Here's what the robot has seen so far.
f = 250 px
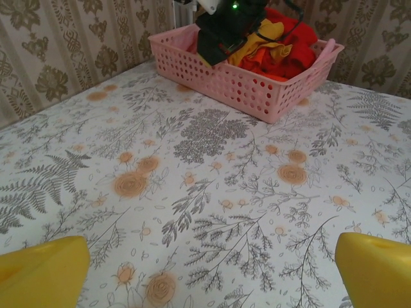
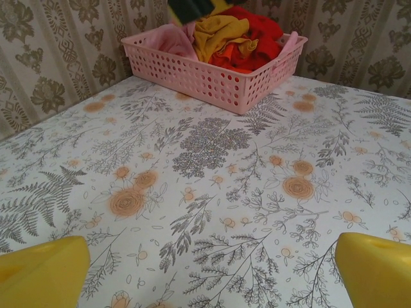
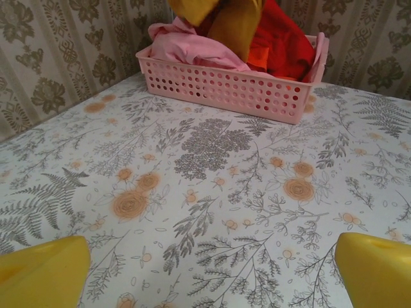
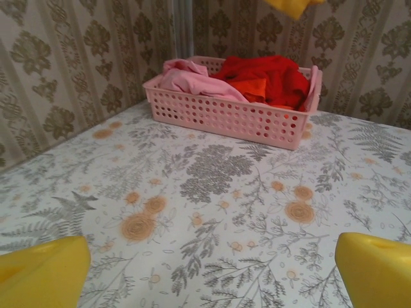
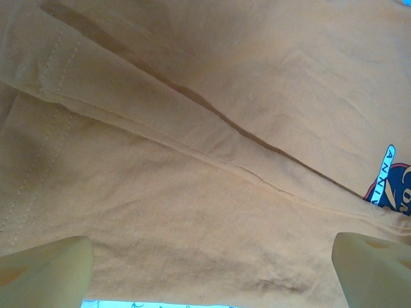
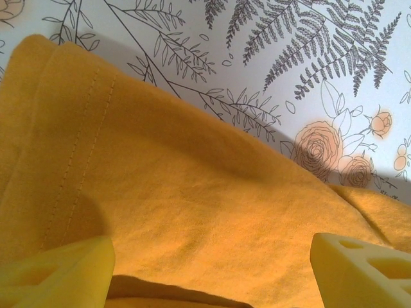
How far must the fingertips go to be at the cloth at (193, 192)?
27 mm.

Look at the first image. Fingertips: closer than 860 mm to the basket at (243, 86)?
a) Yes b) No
a)

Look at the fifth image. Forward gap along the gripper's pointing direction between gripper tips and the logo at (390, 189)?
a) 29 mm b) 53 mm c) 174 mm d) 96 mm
c)

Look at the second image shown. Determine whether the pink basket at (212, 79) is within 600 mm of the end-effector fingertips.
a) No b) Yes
b)

